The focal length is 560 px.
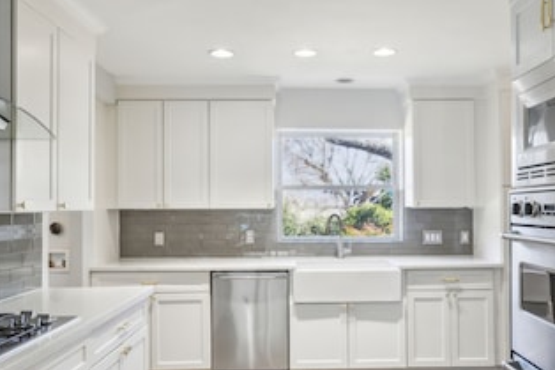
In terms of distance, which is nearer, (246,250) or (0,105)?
(0,105)

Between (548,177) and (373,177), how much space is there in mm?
2939

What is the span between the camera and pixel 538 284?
208 centimetres

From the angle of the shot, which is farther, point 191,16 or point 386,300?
point 386,300

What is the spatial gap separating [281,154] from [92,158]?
2.13 m

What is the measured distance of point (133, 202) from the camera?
180 inches

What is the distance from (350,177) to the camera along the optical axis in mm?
4960

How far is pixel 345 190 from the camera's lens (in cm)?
493

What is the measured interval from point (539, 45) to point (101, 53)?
2785mm

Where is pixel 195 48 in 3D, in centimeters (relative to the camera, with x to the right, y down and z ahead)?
(-52, -87, 366)

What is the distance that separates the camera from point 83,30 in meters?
3.06

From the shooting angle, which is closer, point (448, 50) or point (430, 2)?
point (430, 2)

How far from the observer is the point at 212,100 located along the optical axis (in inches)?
181

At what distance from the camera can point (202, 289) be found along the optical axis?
4216 mm

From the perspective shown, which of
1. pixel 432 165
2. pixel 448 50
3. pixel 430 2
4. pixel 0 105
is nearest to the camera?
pixel 0 105

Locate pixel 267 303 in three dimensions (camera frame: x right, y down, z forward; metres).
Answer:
(-0.07, 0.91, 4.25)

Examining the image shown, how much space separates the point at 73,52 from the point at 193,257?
2.34 metres

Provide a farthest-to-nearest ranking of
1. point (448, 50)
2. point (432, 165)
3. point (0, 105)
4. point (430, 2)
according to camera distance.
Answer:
point (432, 165) > point (448, 50) > point (430, 2) > point (0, 105)

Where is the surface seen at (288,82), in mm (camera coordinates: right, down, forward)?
(104, -848, 4682)

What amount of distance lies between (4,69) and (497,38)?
2698mm

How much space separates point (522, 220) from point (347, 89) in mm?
2883

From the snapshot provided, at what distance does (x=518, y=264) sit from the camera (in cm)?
228

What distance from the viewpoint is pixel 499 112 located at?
13.9ft
